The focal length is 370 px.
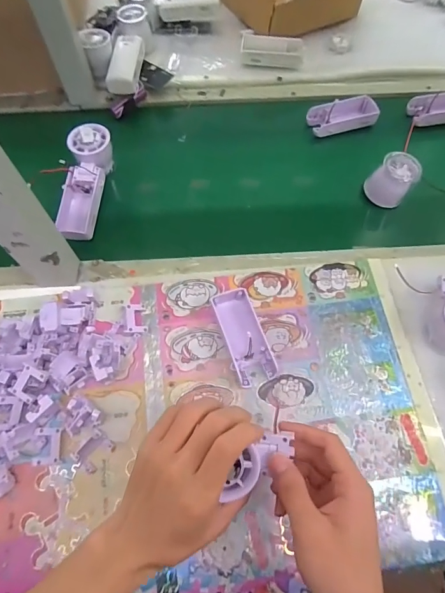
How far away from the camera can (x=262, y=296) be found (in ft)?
1.517

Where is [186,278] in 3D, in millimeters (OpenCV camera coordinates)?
(-45, -23, 471)

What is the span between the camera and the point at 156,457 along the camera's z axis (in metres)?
0.277

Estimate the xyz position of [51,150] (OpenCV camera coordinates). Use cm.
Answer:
(-29.5, -25.3, 64.4)

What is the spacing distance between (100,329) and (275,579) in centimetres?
31.0

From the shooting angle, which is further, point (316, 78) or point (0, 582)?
point (316, 78)

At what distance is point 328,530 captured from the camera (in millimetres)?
262

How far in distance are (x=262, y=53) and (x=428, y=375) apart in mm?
574

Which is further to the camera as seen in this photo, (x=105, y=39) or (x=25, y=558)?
(x=105, y=39)

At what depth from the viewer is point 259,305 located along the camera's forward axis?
1.505 ft

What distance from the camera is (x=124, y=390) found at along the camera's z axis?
0.414m

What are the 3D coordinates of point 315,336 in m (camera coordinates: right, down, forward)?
(0.111, 0.048, 0.445)

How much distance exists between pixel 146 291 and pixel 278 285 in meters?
0.164

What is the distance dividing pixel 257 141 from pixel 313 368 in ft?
1.193

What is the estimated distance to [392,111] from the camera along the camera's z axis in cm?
61.9

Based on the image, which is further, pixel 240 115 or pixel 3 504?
pixel 240 115

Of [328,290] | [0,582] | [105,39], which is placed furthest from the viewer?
[105,39]

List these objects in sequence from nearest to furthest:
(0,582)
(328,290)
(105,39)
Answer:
(0,582) → (328,290) → (105,39)

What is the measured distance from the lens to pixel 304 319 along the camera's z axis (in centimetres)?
45.2

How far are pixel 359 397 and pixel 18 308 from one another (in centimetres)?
41.2

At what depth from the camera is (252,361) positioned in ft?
1.405

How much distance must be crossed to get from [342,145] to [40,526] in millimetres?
632

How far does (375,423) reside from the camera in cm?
40.6
